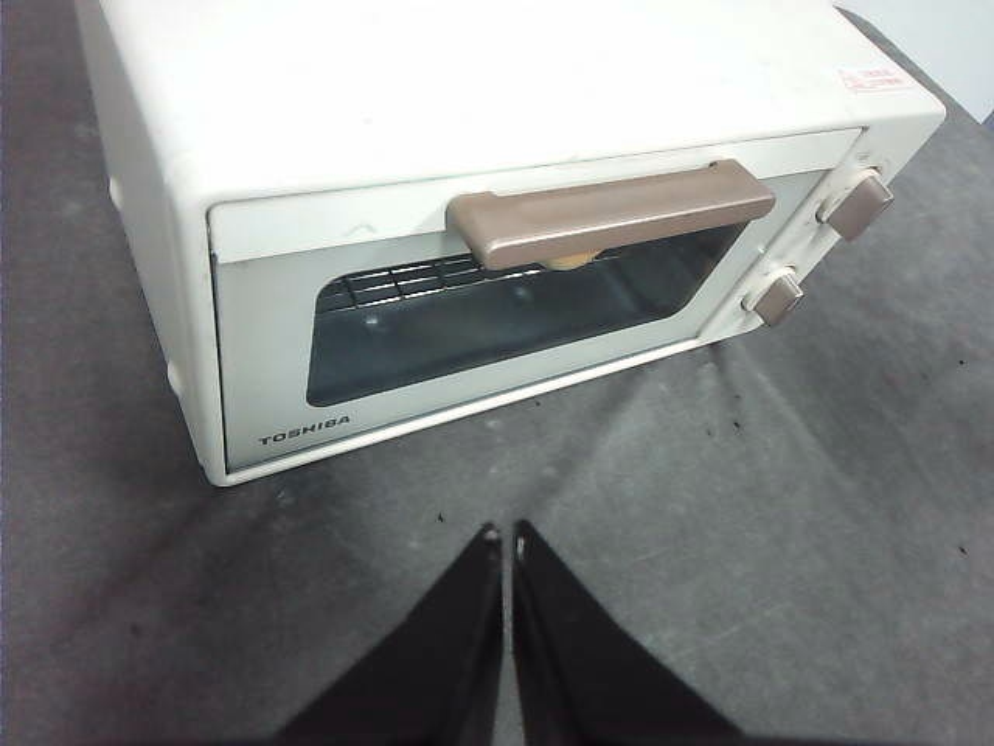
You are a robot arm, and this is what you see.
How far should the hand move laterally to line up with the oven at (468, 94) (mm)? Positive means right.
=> -14
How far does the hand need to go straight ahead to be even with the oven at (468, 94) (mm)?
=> 145
